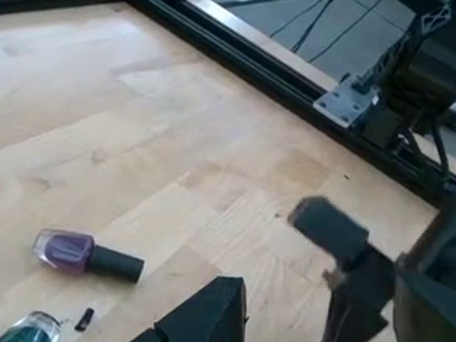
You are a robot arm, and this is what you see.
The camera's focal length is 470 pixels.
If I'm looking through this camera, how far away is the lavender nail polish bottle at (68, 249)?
27.2 centimetres
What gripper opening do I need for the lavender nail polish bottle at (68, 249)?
2.0 centimetres
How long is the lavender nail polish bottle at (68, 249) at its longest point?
6.2 centimetres
